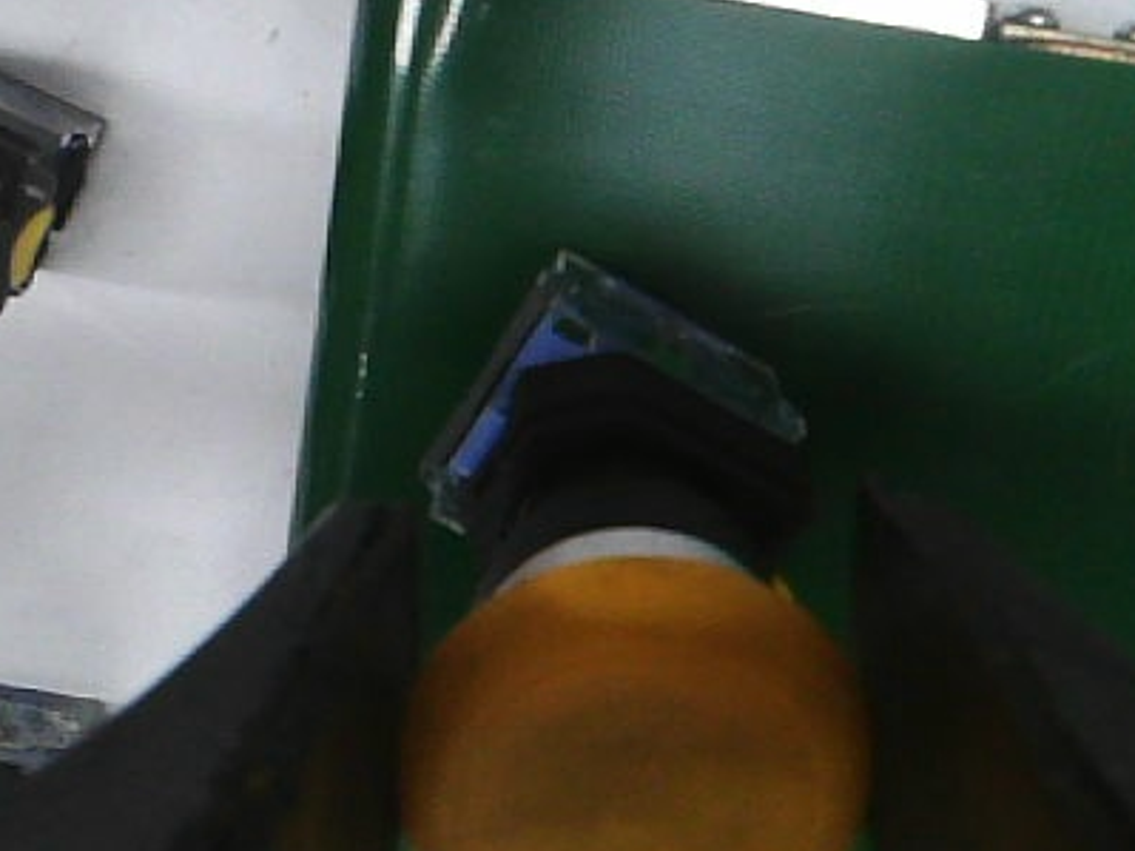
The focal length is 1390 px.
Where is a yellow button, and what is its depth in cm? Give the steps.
Pixel: (638, 738)
Edges: (402, 768), (866, 768)
Apparent size = 866 - 402 = 464 px
Actual size ≈ 3.7 cm
Depth = focal length · actual size / apparent size = 1390 · 3.7 / 464 = 11.1 cm
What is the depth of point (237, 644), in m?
0.094
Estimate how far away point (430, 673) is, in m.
0.112
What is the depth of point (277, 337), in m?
0.249
